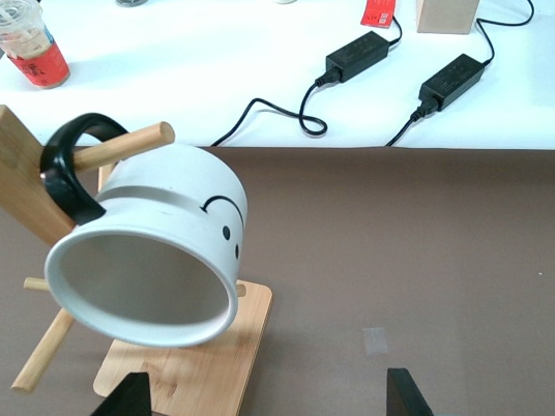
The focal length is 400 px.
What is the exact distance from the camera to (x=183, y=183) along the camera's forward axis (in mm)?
213

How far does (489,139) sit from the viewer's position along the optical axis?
58.7cm

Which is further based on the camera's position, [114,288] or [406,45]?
[406,45]

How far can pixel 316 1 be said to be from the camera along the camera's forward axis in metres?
0.81

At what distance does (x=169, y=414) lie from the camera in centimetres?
40.6

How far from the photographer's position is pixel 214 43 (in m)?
0.76

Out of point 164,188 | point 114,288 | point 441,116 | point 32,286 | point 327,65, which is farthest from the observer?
point 327,65

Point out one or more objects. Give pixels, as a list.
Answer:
- white smiley metal cup (153,256)

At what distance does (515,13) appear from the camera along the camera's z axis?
2.435 feet

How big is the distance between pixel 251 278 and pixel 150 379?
156 millimetres

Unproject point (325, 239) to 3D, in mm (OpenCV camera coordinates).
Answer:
(62, 41, 510)

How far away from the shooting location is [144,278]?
0.25 meters

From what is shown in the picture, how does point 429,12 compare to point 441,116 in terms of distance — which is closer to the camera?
point 441,116

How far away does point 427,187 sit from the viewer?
21.21 inches

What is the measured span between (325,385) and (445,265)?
0.20 meters

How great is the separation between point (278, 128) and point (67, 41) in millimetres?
482

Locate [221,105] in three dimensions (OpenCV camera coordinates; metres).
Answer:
(-0.092, -0.168, 0.670)

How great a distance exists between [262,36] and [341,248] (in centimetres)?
46.7
